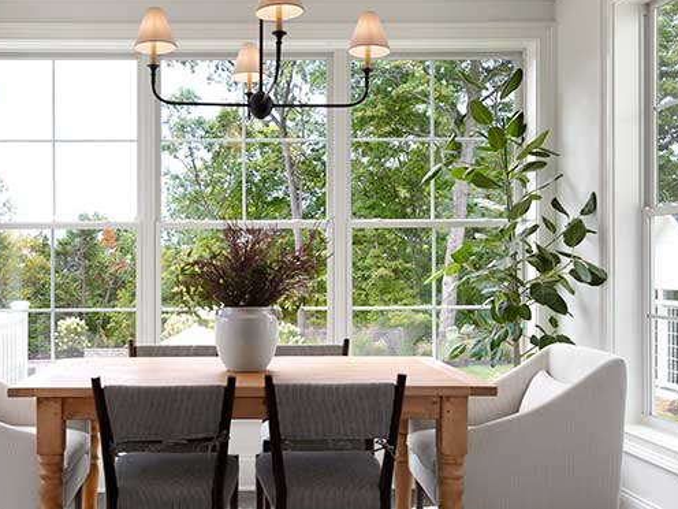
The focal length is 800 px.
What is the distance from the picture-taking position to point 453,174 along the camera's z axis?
4170mm

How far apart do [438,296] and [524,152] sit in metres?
0.94

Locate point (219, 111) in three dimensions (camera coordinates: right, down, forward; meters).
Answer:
(-0.67, -0.80, 4.48)

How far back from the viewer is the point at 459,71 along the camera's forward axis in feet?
15.3

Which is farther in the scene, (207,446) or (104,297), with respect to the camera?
(104,297)

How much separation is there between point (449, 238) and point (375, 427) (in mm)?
2236

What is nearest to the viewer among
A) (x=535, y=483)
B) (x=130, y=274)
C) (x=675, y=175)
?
(x=535, y=483)

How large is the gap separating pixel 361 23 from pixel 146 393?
1487mm

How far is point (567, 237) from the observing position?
4.00m

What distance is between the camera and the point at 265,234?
3.07 m

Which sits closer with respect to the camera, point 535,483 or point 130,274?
point 535,483

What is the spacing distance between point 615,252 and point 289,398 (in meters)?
2.13

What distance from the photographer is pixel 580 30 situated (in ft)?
14.0

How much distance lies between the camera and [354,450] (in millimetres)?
3083

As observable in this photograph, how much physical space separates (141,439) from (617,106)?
2.79 meters

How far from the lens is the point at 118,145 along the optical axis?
14.5 feet

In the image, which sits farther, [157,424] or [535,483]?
[535,483]

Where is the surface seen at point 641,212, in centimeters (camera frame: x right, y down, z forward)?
(143, -19, 395)

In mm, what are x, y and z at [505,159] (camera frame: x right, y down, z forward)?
(831, -476, 4141)

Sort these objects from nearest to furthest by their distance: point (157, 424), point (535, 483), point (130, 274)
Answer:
point (157, 424) → point (535, 483) → point (130, 274)

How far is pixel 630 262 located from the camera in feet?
13.0

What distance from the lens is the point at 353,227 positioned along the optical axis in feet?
14.9

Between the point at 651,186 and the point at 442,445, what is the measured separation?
190cm
